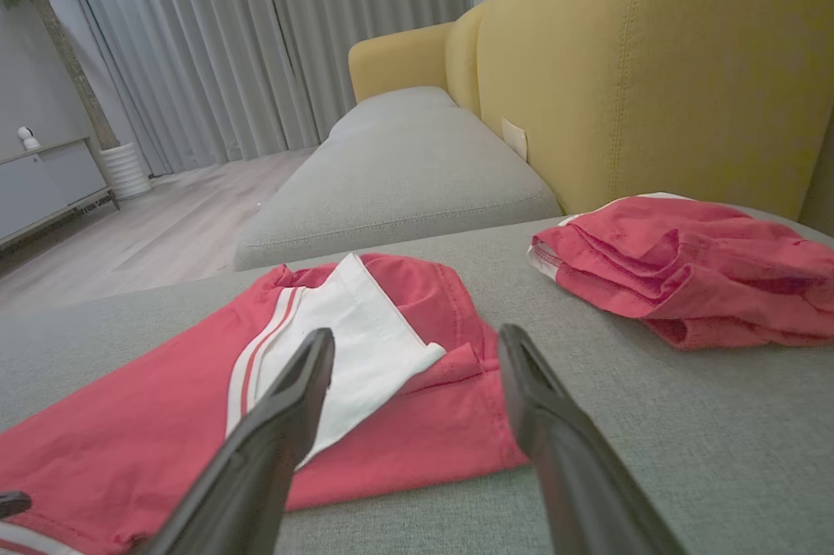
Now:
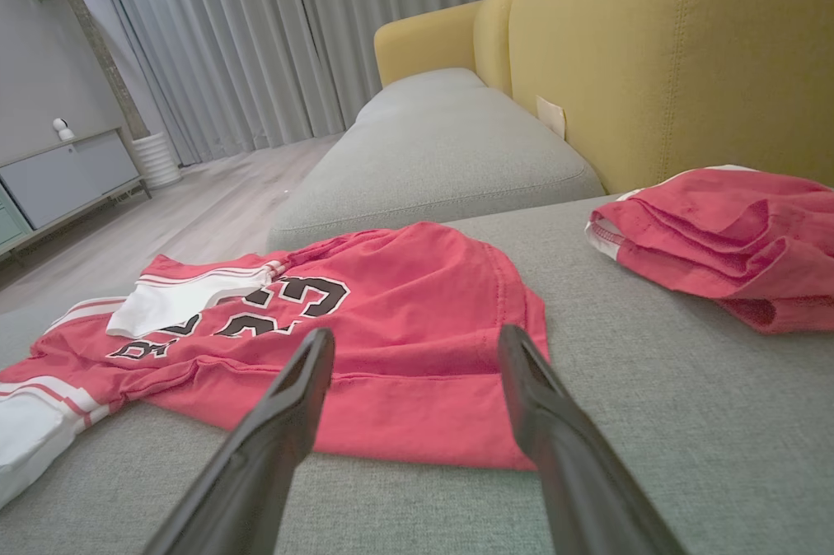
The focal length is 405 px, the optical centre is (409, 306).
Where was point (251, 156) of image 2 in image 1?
[224, 168]
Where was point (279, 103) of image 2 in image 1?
[253, 115]
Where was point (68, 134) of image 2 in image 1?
[34, 143]
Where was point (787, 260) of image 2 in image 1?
[692, 284]
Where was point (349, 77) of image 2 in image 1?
[323, 92]
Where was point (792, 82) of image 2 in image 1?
[727, 113]
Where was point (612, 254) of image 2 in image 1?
[552, 276]
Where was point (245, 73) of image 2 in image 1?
[218, 85]
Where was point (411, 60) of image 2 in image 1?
[385, 77]
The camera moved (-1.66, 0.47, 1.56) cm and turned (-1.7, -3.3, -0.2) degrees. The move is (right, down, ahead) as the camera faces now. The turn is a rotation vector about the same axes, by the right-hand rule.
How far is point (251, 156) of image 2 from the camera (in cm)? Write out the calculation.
In image 1: (224, 168)
Lens distortion: small
Corrected for the turn = (224, 168) rotated by (1.7, 3.3, 0.2) degrees = (250, 157)
Disparity in x = 250 − 251 = -1 px, too small to triangulate
Depth ≈ 347.1 cm
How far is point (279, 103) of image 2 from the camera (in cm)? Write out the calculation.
In image 1: (253, 115)
Lens distortion: small
Corrected for the turn = (253, 115) rotated by (1.7, 3.3, 0.2) degrees = (278, 104)
Disparity in x = 278 − 279 = -1 px, too small to triangulate
Depth ≈ 350.5 cm
